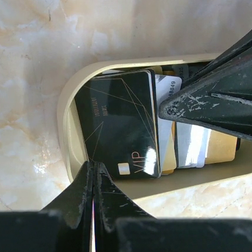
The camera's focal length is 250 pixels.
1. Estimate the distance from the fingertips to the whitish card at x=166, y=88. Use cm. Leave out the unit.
7.5
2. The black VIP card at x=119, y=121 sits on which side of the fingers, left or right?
right
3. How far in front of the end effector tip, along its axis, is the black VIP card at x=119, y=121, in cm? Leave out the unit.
4.5
